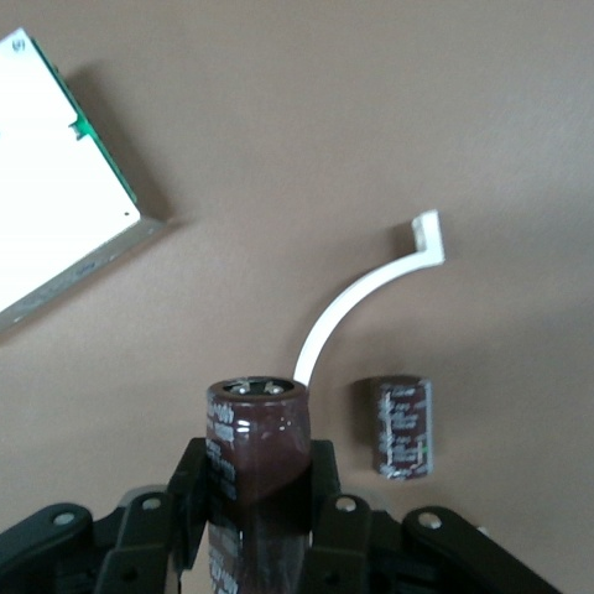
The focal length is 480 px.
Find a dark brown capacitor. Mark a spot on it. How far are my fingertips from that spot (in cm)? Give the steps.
Where the fingertips would meet: pixel (259, 483), depth ≈ 16.4 cm
Dark brown capacitor: pixel (402, 396), depth ≈ 22.9 cm
Ahead = object depth − fingertip depth = 22.9 − 16.4 = 6.5 cm
Right of the fingertips ≈ 6.4 cm
Down from the fingertips ≈ -1.7 cm
Total distance = √(ahead² + right² + down²) = √(6.5² + 6.4² + (-1.7)²) = 9.3 cm
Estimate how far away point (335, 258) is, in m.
0.25
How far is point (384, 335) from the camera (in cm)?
25.7
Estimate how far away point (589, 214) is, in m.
0.25
